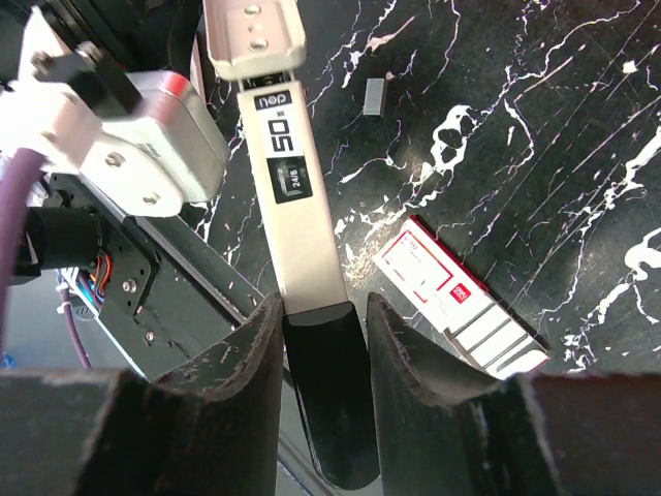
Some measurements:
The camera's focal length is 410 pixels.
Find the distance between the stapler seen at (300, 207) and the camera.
0.136 metres
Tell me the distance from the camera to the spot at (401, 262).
0.268 metres
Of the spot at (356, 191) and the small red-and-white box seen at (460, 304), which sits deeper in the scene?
the spot at (356, 191)
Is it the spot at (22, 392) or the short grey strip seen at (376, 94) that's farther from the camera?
the short grey strip seen at (376, 94)
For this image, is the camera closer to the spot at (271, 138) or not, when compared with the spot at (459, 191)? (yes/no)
yes
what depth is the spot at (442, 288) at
0.256 metres
